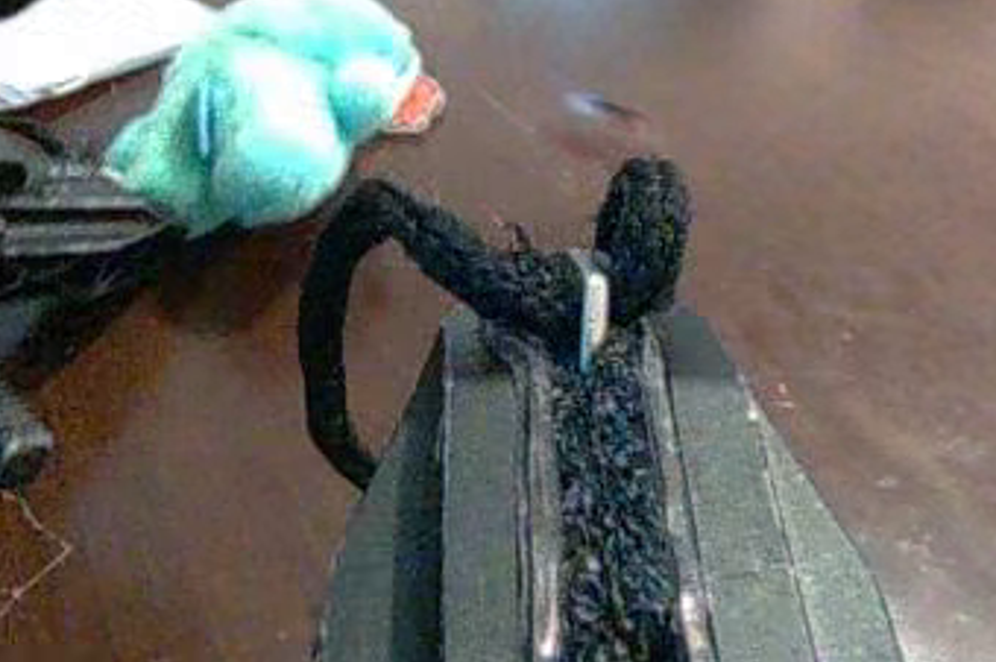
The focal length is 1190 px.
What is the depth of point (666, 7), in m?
0.45
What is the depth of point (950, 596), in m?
0.23
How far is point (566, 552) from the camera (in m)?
0.07
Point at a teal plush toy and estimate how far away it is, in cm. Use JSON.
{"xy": [300, 71], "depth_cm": 29.5}
